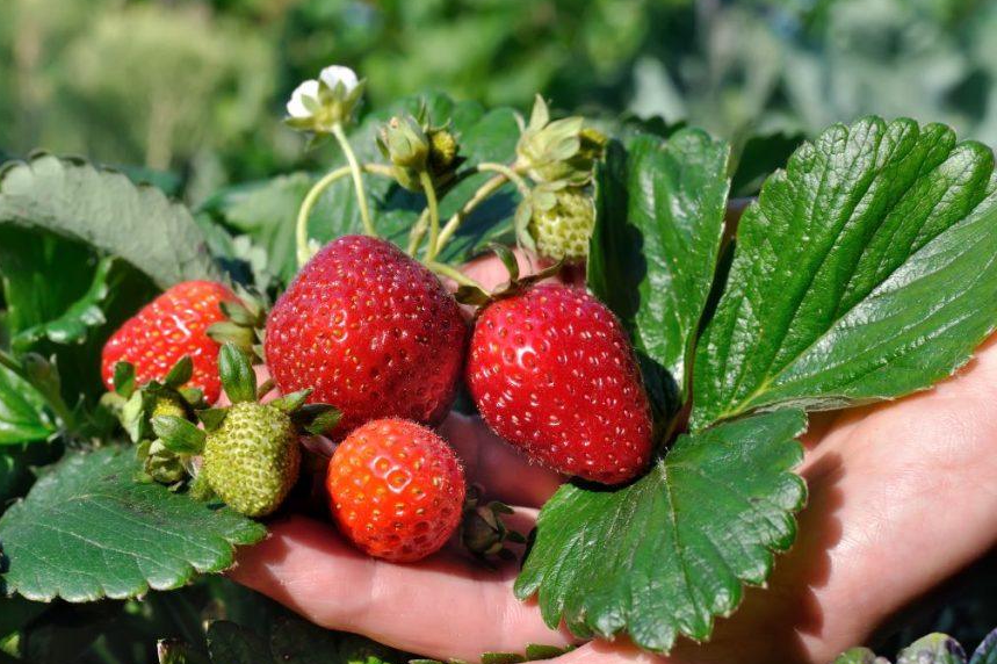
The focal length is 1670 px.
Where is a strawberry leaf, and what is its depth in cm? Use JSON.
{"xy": [659, 247], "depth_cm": 36.1}
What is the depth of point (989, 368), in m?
0.33
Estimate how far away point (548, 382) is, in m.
0.33
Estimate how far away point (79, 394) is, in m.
0.39
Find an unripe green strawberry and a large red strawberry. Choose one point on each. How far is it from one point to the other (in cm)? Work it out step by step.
Unripe green strawberry: pixel (253, 459), depth ≈ 31.4 cm
Large red strawberry: pixel (367, 333), depth ≈ 32.5 cm
Gap across the image ≈ 3.2 cm
Depth gap = 32.5 - 31.4 = 1.1 cm
Distance = √(gap across the image² + depth gap²) = √(3.2² + 1.1²) = 3.4 cm
